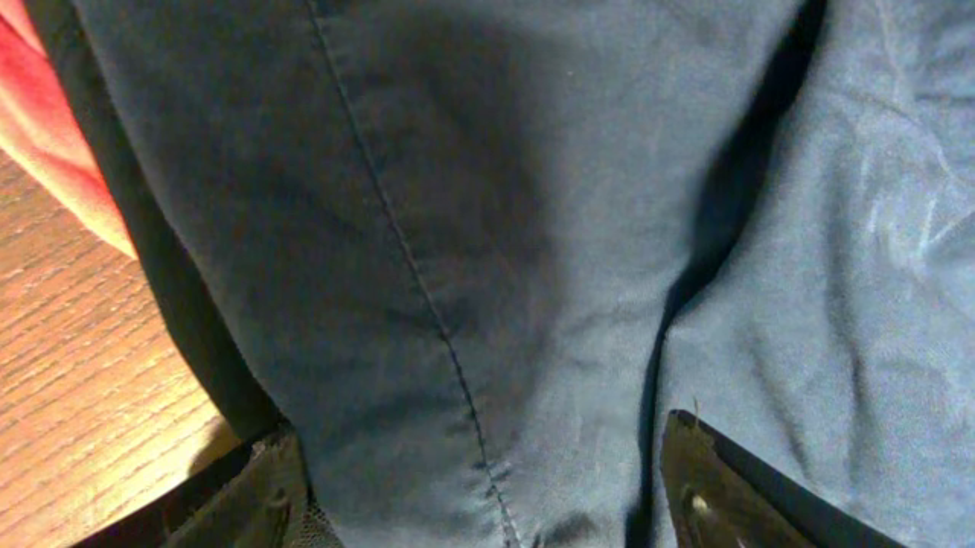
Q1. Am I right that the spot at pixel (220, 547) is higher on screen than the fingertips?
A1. nope

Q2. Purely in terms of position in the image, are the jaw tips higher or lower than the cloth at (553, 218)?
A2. lower

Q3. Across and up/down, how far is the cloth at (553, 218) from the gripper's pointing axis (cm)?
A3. 1.7 cm right; 3.2 cm up

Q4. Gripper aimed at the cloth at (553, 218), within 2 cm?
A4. nope

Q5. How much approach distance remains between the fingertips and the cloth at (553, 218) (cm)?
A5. around 4.7 cm

